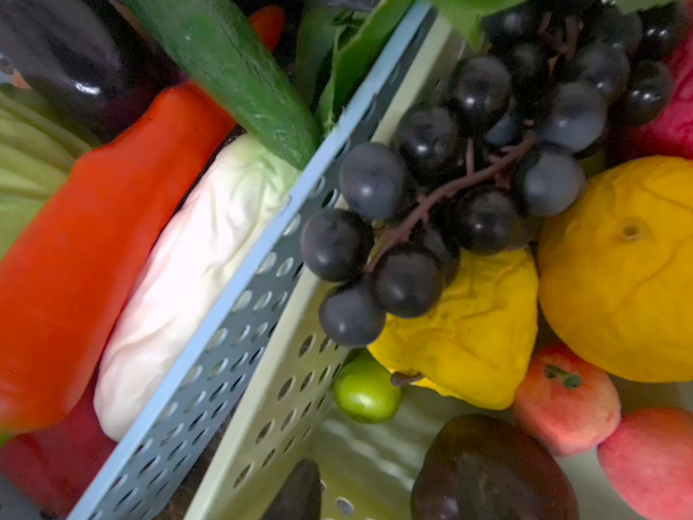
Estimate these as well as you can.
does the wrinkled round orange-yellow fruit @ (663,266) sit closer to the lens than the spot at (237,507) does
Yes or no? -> Yes
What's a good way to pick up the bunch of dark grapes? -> Grip it gently by the reddish-brown stem and lift slowly so the grapes aren't squeezed or pulled off.
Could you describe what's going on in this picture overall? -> Two perforated plastic baskets sit side by side, one blue and one pale green, seen from above. The blue one holds vegetable-like items, including a long red one, a cucumber-like one and a white leafy one. The pale one holds a bunch of dark grapes with yellow, pinkish and dark round fruits.
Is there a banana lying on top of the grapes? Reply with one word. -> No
